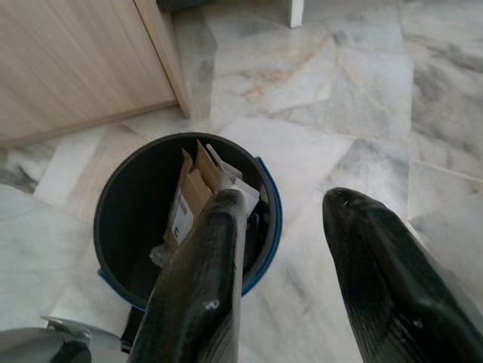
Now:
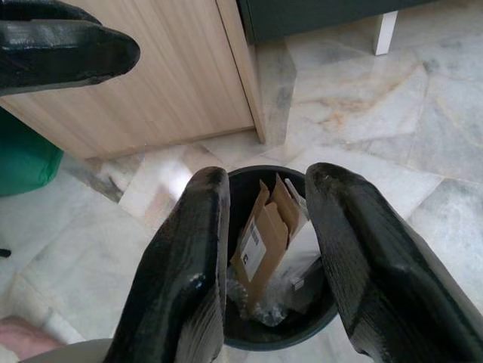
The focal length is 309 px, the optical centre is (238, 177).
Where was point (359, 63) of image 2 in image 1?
[276, 36]
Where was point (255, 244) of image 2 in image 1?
[184, 214]
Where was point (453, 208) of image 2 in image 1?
[364, 164]
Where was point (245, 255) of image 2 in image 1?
[176, 227]
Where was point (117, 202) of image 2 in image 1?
[31, 193]
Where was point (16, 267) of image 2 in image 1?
out of view
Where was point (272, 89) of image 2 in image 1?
[194, 63]
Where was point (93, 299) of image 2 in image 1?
[12, 301]
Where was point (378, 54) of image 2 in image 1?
[292, 26]
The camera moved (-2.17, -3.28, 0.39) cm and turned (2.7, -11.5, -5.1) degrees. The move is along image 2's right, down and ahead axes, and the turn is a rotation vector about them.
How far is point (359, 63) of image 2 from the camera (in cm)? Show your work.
Match in image 1: (276, 36)
Lens distortion: small
Corrected for the turn = (276, 36) rotated by (-2.7, 11.5, 5.1) degrees = (352, 54)
Shift in y = 54 - 63 = -9 px, too small to triangulate
Estimated depth ≈ 96.5 cm
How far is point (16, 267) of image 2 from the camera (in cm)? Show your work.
Match in image 1: out of view, so can't triangulate
Estimated depth ≈ 95.4 cm
